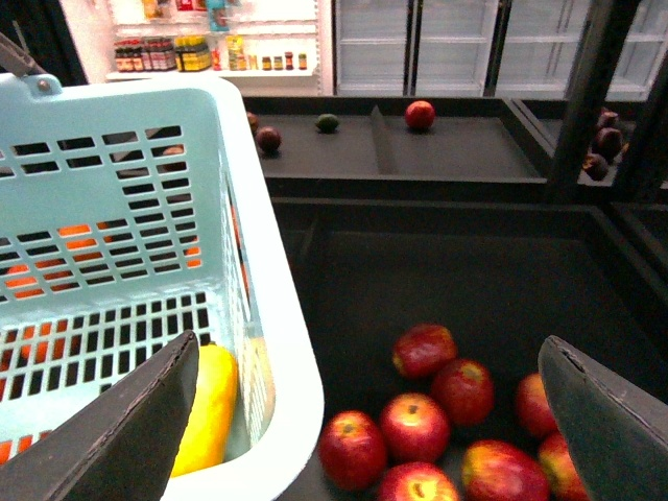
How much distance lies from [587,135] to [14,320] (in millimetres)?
947

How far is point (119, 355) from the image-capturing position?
0.354 meters

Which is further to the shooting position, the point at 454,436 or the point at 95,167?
the point at 454,436

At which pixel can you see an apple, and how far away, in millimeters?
(415,426), 471 millimeters

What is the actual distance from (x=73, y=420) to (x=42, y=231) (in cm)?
33.0

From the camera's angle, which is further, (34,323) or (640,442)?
(34,323)

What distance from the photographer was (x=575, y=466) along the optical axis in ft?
0.289

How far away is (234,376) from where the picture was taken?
12.73 inches

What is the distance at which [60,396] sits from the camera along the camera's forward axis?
328 millimetres

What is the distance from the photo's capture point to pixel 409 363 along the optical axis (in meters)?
0.564

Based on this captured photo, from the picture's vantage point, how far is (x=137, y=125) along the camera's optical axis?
0.985 ft

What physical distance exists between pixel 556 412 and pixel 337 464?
375 millimetres

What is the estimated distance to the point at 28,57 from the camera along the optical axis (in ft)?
0.865

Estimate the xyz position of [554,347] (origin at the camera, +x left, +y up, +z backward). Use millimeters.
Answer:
(-51, -21, -95)

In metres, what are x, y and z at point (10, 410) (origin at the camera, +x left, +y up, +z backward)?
(0.251, -0.121, -0.320)

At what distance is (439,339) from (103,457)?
55.3 centimetres

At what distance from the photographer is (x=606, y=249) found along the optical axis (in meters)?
0.817

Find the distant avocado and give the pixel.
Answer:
(328, 123)

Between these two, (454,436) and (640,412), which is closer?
(640,412)
